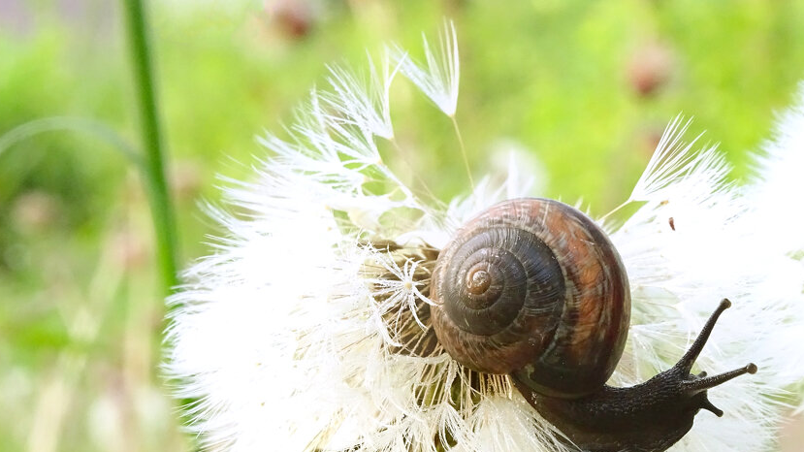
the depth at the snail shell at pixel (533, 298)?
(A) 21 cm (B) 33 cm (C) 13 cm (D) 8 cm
C
